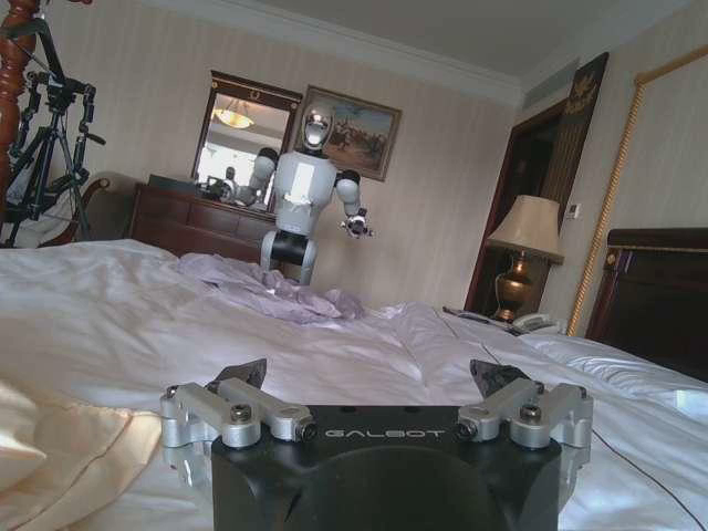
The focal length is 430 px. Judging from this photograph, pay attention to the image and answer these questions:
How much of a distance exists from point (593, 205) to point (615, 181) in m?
0.168

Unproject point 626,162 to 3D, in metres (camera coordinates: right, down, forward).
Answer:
(1.367, -0.525, 2.110)

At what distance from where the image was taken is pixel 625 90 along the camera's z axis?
7.412ft

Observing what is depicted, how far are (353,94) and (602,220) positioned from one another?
2.223m

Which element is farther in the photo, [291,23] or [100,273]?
[291,23]

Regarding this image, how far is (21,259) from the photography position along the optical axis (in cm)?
99.0

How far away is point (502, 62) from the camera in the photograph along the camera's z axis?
11.212 ft

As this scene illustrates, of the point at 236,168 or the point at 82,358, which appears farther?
the point at 236,168

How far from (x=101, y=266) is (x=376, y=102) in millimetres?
2936

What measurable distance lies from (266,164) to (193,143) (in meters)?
1.764

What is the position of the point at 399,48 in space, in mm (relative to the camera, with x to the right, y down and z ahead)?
(422, -1821, 3555)

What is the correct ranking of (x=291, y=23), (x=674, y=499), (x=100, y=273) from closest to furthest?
1. (x=674, y=499)
2. (x=100, y=273)
3. (x=291, y=23)

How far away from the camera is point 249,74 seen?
11.504 ft

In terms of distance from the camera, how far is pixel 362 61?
3.555 metres

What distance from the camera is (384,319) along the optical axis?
1702 millimetres

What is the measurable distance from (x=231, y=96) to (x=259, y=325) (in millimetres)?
3014

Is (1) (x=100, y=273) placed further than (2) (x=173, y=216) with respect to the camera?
No

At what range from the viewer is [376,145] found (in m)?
3.610

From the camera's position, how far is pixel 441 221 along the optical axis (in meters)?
3.707

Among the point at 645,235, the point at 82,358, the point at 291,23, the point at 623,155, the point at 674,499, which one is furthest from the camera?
the point at 291,23

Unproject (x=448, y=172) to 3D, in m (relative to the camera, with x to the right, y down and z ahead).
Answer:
(0.847, -0.821, 3.675)

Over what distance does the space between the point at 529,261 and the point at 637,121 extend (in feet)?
2.826

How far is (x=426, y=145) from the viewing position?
11.964ft
